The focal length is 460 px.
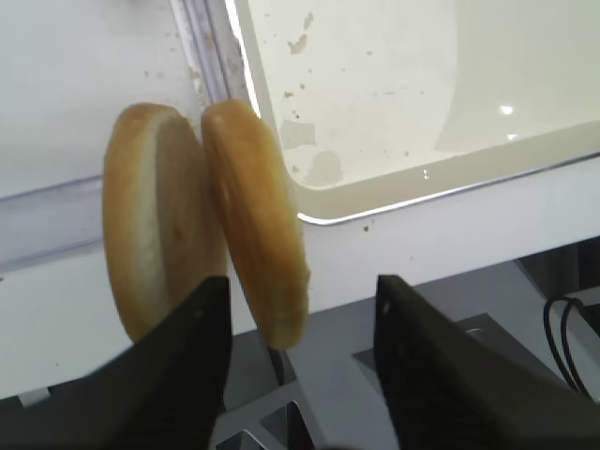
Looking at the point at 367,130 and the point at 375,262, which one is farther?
the point at 375,262

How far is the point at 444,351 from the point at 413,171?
0.170 meters

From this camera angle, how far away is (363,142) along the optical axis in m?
0.234

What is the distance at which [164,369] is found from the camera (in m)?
0.074

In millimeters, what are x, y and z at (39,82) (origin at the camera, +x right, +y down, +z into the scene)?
(-113, -52, 200)

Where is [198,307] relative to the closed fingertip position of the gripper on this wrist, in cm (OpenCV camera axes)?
(-2.3, -0.6, -2.4)

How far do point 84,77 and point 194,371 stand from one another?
164mm

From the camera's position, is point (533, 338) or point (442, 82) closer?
point (442, 82)

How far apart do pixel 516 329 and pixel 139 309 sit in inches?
16.90

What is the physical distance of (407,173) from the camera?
0.240 meters

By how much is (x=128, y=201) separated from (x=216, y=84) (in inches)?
3.92

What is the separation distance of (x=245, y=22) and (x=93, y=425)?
183 mm

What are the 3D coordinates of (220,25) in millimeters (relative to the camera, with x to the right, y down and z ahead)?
(-36, -79, 206)

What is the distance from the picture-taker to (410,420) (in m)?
0.091

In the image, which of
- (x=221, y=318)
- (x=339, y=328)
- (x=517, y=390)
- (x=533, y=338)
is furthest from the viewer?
(x=339, y=328)

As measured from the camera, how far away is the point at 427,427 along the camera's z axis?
0.080 metres

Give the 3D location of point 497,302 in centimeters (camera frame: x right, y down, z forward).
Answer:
(20.9, 10.6, 49.4)

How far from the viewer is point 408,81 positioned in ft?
0.751

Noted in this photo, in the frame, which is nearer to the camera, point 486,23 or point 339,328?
point 486,23

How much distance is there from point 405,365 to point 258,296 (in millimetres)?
66

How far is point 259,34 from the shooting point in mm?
209

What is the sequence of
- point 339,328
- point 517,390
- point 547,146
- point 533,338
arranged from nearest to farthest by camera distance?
point 517,390 < point 547,146 < point 533,338 < point 339,328

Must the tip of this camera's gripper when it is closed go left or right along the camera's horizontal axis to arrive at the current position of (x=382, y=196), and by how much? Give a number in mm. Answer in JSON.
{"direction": "right", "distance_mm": 39}

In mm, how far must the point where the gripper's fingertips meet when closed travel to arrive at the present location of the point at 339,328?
398

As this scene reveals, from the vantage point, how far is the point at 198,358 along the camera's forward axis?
0.087 meters

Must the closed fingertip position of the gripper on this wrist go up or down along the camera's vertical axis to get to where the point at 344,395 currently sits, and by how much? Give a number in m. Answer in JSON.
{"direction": "down", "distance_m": 0.165}

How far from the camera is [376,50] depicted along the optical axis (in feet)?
0.726
